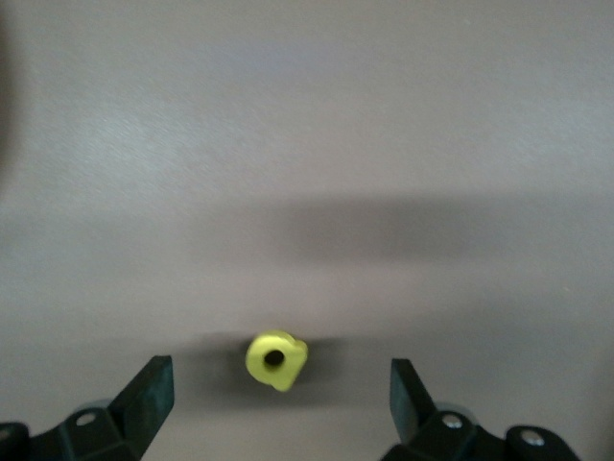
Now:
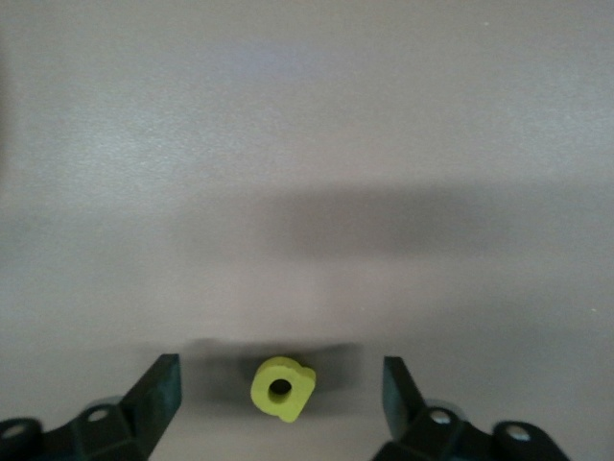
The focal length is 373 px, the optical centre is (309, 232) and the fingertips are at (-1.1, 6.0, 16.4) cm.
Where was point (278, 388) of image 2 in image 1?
[272, 360]
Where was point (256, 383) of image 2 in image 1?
[251, 353]
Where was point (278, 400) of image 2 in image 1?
[272, 369]
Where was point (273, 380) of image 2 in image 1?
[268, 351]
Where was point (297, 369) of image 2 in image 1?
[290, 340]
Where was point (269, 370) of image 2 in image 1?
[263, 341]
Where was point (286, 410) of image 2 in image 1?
[279, 379]
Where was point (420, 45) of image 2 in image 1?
[407, 41]
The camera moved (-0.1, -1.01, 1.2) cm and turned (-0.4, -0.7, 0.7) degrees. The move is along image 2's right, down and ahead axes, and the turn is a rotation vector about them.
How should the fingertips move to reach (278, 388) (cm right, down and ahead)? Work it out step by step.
In image 1: (272, 360)
Lens distortion: small
Corrected for the turn = (272, 360) rotated by (0.4, 0.7, -0.7) degrees = (278, 357)
Shift in y = 357 − 388 = -31 px
Pixels from centre = 357 − 232 = 125 px
Depth = (focal length × move down − pixels from centre × move ahead) ÷ shift = (373 × (-1.01) − 125 × 1.2) ÷ (-31) = (-376.73 − 150) ÷ (-31) = -526.73 ÷ (-31) = 17.0 cm
Right of the camera = (x − centre x) × depth ÷ focal length = (278 − 309) × 17.0 ÷ 373 = -1.4 cm
Down from the camera = (y − centre y) × depth ÷ focal length = (388 − 232) × 17.0 ÷ 373 = 7.1 cm
From the fingertips = (right, down, depth) − fingertips = (-1.4, 7.1, 17.0) − (-1.1, 6.0, 16.4) = (-0.3, 1.1, 0.6) cm
Is that point where the fingertips would close? maybe
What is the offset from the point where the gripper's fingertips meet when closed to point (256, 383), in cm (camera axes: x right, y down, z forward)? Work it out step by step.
In image 1: (251, 353)
Lens distortion: small
Corrected for the turn = (251, 353) rotated by (0.4, 0.7, -0.7) degrees = (257, 351)
Shift in y = 351 − 383 = -32 px
Pixels from centre = 351 − 232 = 119 px
Depth = (focal length × move down − pixels from centre × move ahead) ÷ shift = (373 × (-1.01) − 119 × 1.2) ÷ (-32) = (-376.73 − 142.8) ÷ (-32) = -519.53 ÷ (-32) = 16.2 cm
Right of the camera = (x − centre x) × depth ÷ focal length = (256 − 309) × 16.2 ÷ 373 = -2.3 cm
Down from the camera = (y − centre y) × depth ÷ focal length = (383 − 232) × 16.2 ÷ 373 = 6.6 cm
From the fingertips = (right, down, depth) − fingertips = (-2.3, 6.6, 16.2) − (-1.1, 6.0, 16.4) = (-1.2, 0.6, -0.2) cm
Is that point where the fingertips would close? yes
